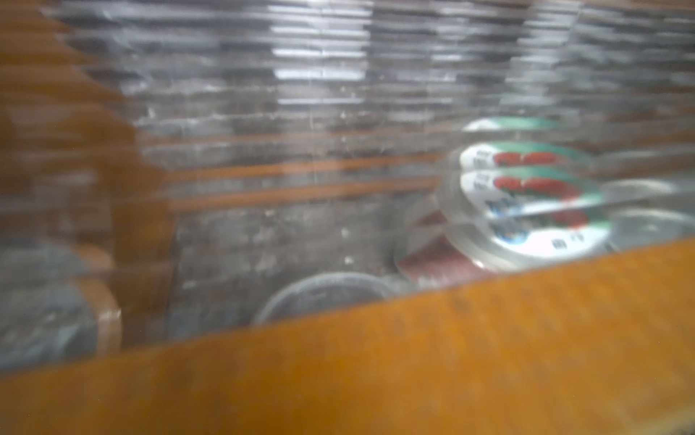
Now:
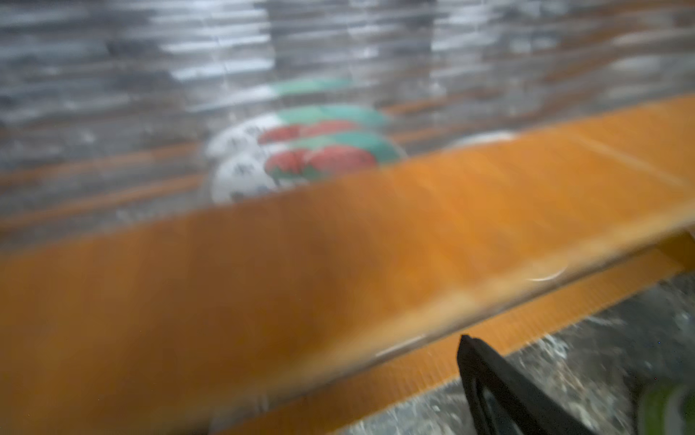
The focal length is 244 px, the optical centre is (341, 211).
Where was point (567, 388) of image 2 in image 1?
out of view
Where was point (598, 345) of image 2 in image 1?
out of view
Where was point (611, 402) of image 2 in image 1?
out of view
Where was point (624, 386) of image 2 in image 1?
out of view
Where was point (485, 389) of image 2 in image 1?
on the gripper
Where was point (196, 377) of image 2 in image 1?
on the gripper
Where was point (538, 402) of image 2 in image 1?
on the gripper
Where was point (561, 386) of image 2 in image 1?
out of view
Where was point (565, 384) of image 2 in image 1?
out of view
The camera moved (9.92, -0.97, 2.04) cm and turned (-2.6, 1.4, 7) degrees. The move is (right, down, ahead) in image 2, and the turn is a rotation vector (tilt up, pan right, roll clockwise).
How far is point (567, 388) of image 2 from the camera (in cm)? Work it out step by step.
Match in image 1: out of view, so can't triangulate
Depth ≈ 16.6 cm
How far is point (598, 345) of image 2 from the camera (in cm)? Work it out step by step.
Match in image 1: out of view, so can't triangulate
Depth ≈ 18.0 cm
